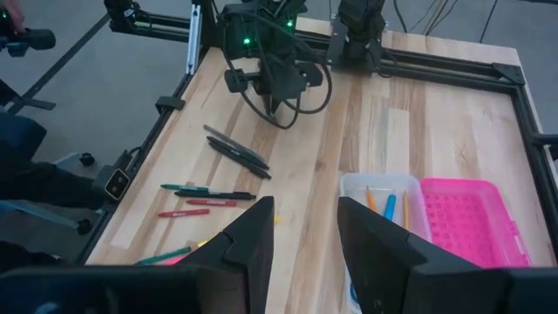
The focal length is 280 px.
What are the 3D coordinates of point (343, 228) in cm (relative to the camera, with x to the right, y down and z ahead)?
(2.2, 2.4, 9.7)

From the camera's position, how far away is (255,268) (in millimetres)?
66

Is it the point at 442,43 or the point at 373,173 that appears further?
the point at 442,43

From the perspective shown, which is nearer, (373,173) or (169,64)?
(373,173)

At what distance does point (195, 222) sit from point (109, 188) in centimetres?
15.1

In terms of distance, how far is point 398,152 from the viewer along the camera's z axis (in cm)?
55.3

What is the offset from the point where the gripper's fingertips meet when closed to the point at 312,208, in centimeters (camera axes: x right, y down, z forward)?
(4.6, 6.7, 38.1)

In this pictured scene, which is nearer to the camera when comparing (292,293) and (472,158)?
(292,293)

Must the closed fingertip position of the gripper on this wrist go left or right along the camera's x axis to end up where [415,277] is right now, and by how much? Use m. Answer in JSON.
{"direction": "right", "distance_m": 0.017}

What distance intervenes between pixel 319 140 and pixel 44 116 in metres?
1.885

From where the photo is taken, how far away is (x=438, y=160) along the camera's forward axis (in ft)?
1.779

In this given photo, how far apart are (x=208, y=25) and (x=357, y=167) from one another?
0.486 meters

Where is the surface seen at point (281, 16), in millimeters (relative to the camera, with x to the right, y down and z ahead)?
(2, -210, 417)

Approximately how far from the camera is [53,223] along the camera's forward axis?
1.319 meters

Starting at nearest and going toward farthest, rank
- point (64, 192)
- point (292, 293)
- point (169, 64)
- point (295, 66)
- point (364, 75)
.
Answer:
point (292, 293) < point (295, 66) < point (364, 75) < point (64, 192) < point (169, 64)

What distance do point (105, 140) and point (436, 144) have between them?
65.22 inches

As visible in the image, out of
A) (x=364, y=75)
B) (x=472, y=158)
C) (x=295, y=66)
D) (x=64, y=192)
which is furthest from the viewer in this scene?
(x=64, y=192)

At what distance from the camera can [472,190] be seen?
492 millimetres

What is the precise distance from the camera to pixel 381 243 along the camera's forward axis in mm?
70

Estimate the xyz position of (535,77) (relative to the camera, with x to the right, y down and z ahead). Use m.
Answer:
(1.711, -0.544, 1.878)

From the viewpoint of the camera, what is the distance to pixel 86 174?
147.4cm

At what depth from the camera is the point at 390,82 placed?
2.154 feet

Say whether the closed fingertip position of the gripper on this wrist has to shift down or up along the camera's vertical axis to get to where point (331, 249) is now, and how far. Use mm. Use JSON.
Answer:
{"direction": "down", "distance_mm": 126}

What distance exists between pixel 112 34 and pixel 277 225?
7.682 ft

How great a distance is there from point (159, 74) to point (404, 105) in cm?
172.1

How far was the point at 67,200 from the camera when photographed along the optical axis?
1.065 meters

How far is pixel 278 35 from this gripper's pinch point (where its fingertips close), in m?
0.396
